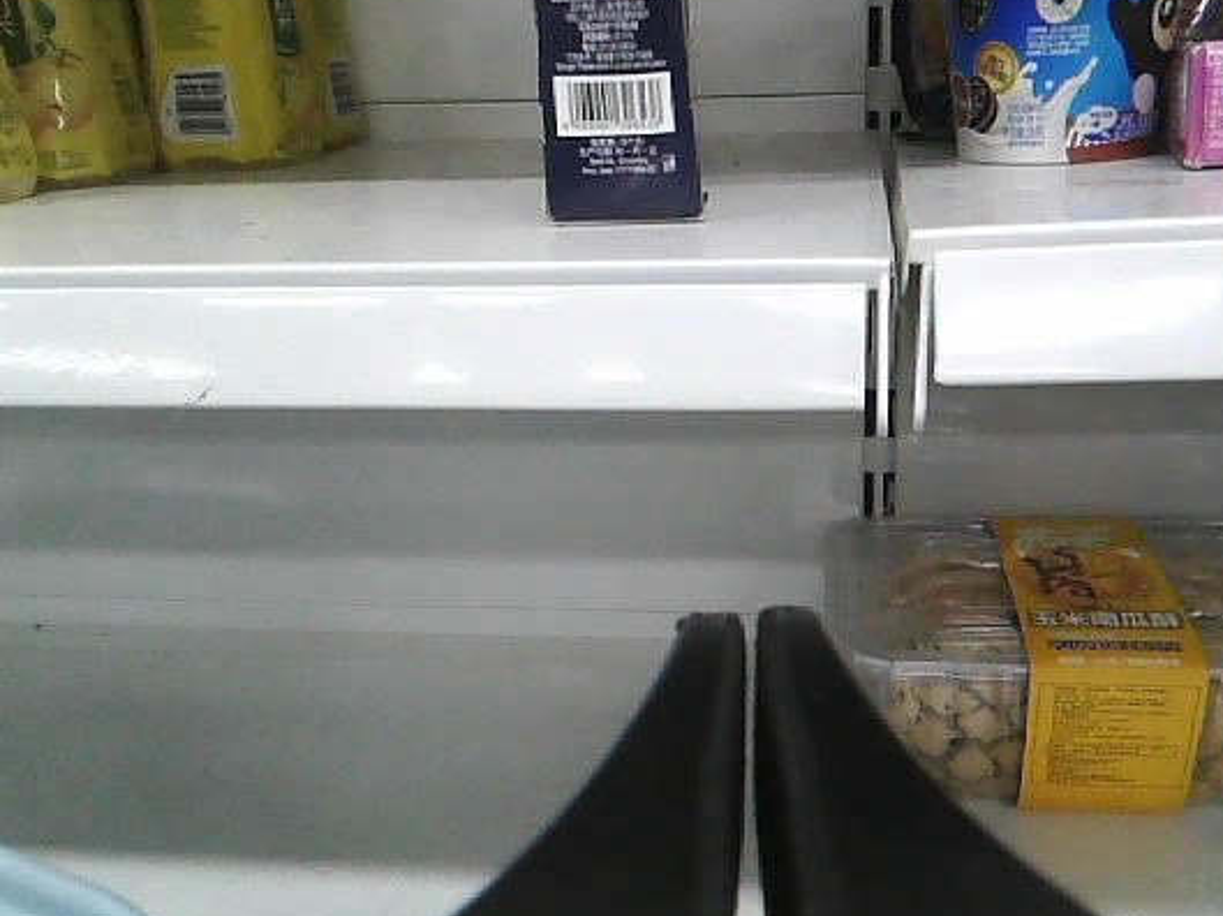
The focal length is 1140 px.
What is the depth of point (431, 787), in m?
0.561
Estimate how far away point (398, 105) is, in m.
0.596
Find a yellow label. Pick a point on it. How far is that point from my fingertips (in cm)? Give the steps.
Where the fingertips would meet: pixel (743, 689), depth ≈ 12.0 cm
Yellow label: pixel (1117, 665), depth ≈ 47.2 cm
Ahead = object depth - fingertip depth = 47.2 - 12.0 = 35.2 cm
Right of the fingertips ≈ 15.4 cm
Down from the fingertips ≈ 7.8 cm
Straight-line distance = √(ahead² + right² + down²) = √(35.2² + 15.4² + 7.8²) = 39.2 cm
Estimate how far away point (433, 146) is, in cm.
55.8
